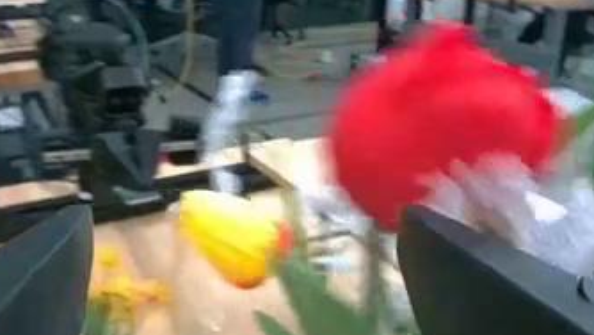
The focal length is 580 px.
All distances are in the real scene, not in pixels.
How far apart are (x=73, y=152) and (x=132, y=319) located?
190mm

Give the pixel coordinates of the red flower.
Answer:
(443, 127)

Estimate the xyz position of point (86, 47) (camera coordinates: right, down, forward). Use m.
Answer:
(-0.236, -0.134, 0.612)

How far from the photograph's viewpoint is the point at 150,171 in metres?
0.602

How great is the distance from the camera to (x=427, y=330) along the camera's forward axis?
103 millimetres

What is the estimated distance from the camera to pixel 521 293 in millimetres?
80

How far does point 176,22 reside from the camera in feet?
14.344

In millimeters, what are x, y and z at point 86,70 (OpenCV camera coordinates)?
(-232, -107, 604)

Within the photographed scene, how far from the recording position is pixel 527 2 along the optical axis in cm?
337.0

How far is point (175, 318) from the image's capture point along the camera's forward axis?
602 mm

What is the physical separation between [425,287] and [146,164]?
1.751 feet

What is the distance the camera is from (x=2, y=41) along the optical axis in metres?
1.804

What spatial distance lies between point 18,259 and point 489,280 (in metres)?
0.065

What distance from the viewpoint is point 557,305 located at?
0.076 metres

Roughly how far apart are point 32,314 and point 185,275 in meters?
0.522
